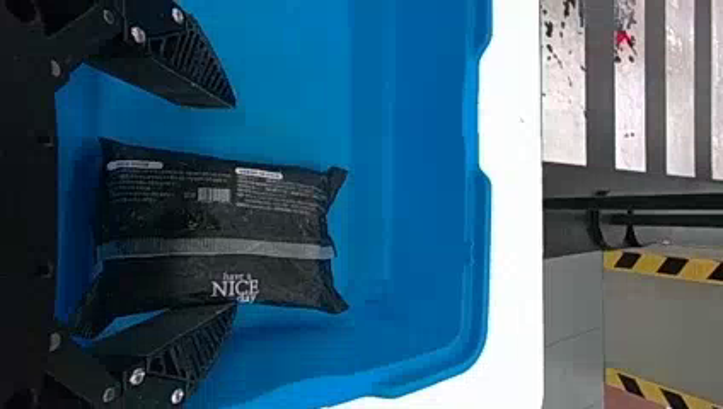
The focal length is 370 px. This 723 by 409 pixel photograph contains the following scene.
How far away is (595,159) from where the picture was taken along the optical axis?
1922 mm

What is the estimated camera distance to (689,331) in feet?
5.366

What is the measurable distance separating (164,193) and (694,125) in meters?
3.627

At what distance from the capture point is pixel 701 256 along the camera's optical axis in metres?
1.681

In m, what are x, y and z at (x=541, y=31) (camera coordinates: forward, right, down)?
(1.682, 0.800, -0.787)

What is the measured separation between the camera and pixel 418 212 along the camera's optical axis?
0.838 feet

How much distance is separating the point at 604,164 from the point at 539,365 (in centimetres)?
196.1

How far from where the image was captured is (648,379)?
176.0 centimetres

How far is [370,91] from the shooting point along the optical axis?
27.1 cm

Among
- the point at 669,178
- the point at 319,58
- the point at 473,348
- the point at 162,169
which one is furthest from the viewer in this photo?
the point at 669,178

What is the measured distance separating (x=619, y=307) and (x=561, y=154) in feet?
2.758

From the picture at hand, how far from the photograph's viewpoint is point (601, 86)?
6.469ft

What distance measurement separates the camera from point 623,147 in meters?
2.096

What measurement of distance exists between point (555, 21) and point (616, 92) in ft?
2.118

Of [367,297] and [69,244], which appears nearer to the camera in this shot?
[69,244]

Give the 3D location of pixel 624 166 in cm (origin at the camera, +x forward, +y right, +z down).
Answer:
(210.1, 147.8, -21.2)

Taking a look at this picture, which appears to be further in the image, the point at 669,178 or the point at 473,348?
the point at 669,178
